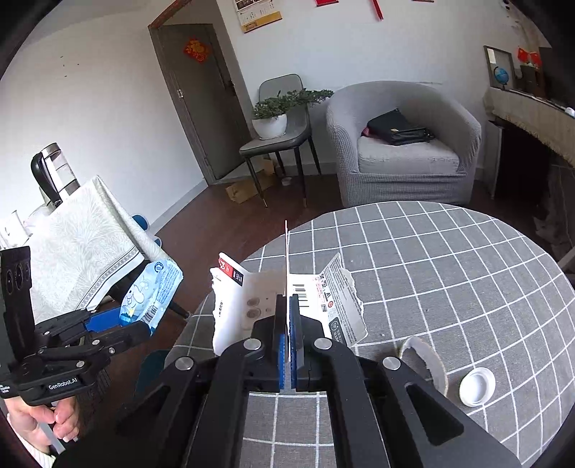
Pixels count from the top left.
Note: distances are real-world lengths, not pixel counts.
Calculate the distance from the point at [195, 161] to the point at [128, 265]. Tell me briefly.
Straight line: 1.915 meters.
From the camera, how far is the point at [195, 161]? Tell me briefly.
Roughly 2.095 meters.
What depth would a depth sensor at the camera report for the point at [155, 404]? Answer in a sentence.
It's 0.046 meters away.
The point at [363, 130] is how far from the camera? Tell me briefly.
About 1.105 meters.
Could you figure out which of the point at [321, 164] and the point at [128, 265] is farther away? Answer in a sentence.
That would be the point at [321, 164].
